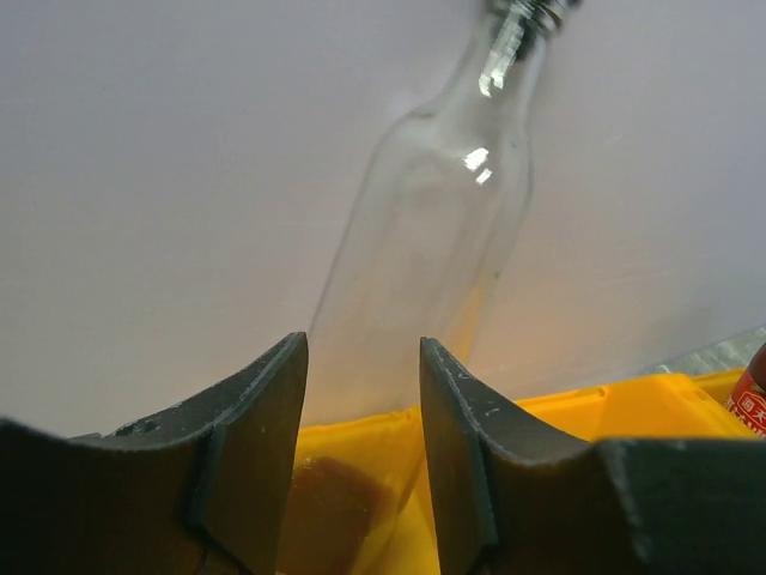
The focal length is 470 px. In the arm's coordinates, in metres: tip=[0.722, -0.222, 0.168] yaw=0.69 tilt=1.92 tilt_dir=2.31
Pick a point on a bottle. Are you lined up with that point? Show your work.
Bottle: pixel (746, 401)
Spot straight below the gripper: (340, 528)
Offset right in the picture ≈ 0.207 m
Offset up in the picture ≈ 0.066 m
Picture right, in the arm's axes = (cos(yaw), sin(yaw)) = (cos(0.69), sin(0.69)) = (0.771, 0.637)
Picture up, in the arm's axes = (-sin(yaw), cos(yaw)) = (-0.637, 0.771)
Move = offset right × picture right + offset up × picture up = 0.207 × (0.771, 0.637) + 0.066 × (-0.637, 0.771) = (0.118, 0.183) m
New position = tip + move = (0.722, -0.222) + (0.118, 0.183) = (0.840, -0.039) m
Distance to move = √(0.118² + 0.183²) = 0.218 m
Lined up (within 0.02 m)? 0.218 ≥ 0.02, so no
